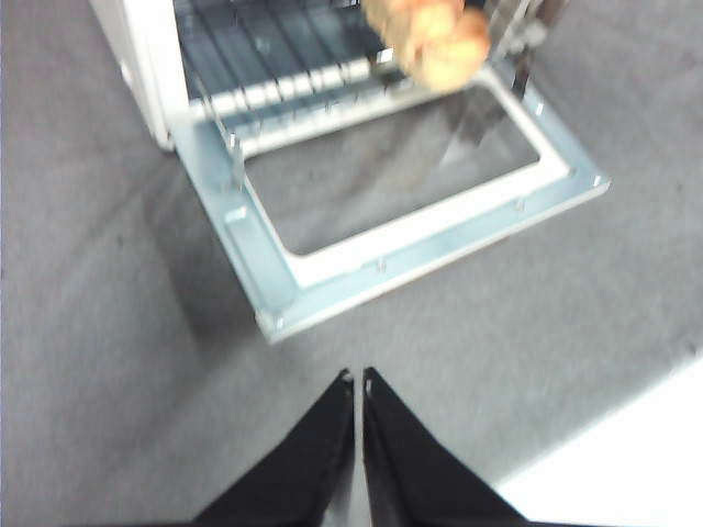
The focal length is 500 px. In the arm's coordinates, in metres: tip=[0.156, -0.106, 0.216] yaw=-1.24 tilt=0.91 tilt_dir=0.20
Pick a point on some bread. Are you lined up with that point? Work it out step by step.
Bread: pixel (434, 37)
Going straight down, the gripper lands at: (308, 475)
Error right in the image: about 0.058 m
Error up in the image: about 0.241 m
Image right, in the arm's axes = (cos(yaw), sin(yaw)) = (cos(-1.24), sin(-1.24)) = (0.325, -0.946)
Image up, in the arm's axes = (-sin(yaw), cos(yaw)) = (0.946, 0.325)
Move = error right * image right + error up * image up = 0.058 * (0.325, -0.946) + 0.241 * (0.946, 0.325) = (0.247, 0.023) m
Target = tip + move = (0.156, -0.106) + (0.247, 0.023) = (0.403, -0.083) m
Length of the move = sqrt(0.247^2 + 0.023^2) = 0.248 m
Lined up (within 0.02 m)? 0.248 >= 0.02, so no
